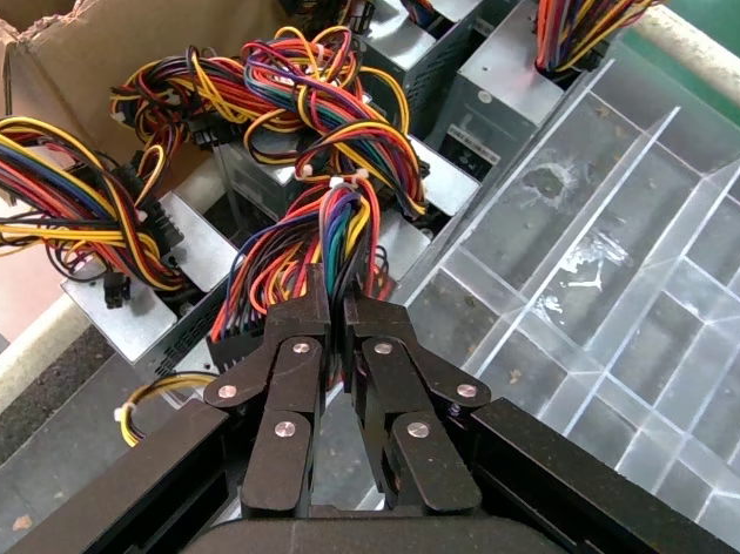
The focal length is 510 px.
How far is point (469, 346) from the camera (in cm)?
42.9
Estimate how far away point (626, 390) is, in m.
0.423
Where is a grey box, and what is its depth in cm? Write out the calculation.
Pixel: (504, 96)
Opposite edges: (466, 61), (541, 123)
Span in pixels = sqrt((541 - 466)**2 + (123 - 61)**2) = 97 px
Physical span ~ 6.3 cm
Depth = focal length * physical span / span in pixels = 510 * 6.3 / 97 = 33.1 cm
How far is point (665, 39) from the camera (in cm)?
44.9
